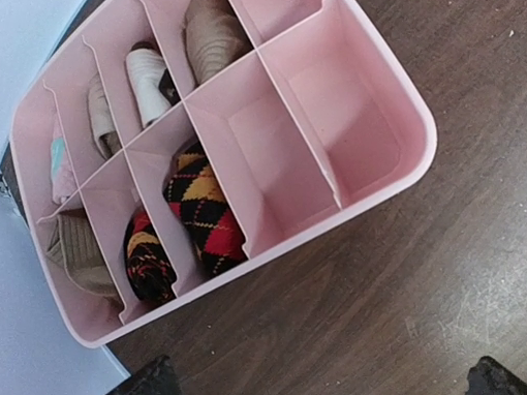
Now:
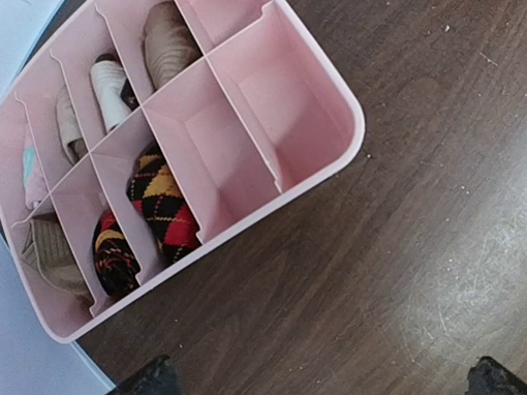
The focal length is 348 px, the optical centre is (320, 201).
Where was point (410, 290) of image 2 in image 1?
[459, 309]
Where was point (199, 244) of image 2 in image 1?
[245, 258]
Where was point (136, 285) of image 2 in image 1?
[172, 296]
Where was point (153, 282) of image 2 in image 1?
[191, 295]
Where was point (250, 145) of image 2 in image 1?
[300, 147]
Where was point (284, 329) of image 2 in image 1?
[325, 342]
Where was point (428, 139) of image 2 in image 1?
[489, 151]
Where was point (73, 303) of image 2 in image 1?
[101, 305]
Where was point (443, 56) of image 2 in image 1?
[507, 63]
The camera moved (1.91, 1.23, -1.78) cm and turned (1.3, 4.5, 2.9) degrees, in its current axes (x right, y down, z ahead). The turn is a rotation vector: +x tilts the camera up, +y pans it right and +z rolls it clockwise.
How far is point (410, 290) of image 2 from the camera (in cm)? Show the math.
In image 1: (459, 309)
Lens distortion: too large to triangulate
Depth: about 26.8 cm
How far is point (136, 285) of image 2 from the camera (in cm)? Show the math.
In image 1: (172, 296)
Lens distortion: too large to triangulate
Depth: about 21.7 cm
